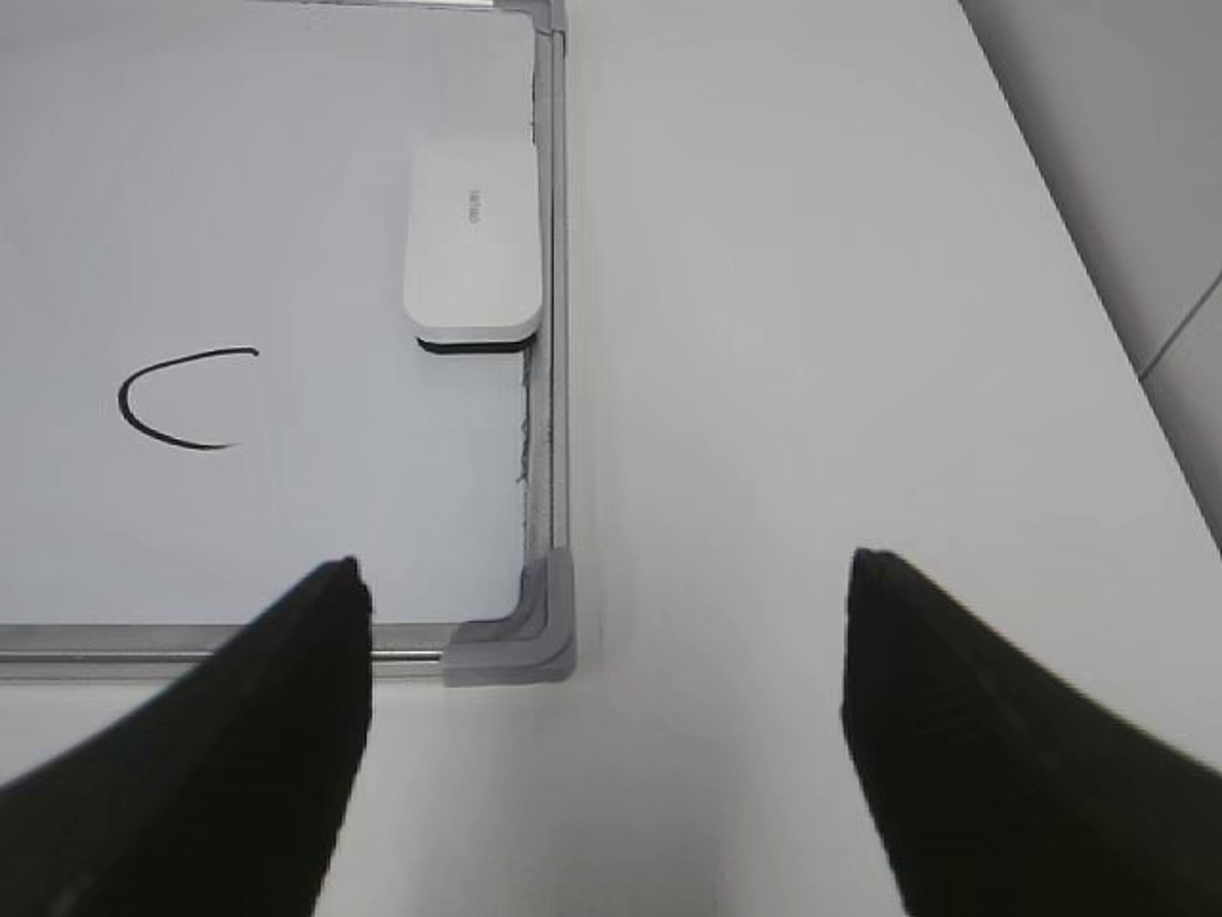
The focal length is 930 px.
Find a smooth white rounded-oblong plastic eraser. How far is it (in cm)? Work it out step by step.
Location: (472, 266)
Opposite edges: (407, 240), (541, 240)
Size in pixels = 541 − 407 = 134 px
Actual size ≈ 6.2 cm
Depth = focal length × actual size / size in pixels = 930 × 6.2 / 134 = 43.0 cm
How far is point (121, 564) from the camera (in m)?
0.353
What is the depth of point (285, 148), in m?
0.502
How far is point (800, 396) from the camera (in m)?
0.430
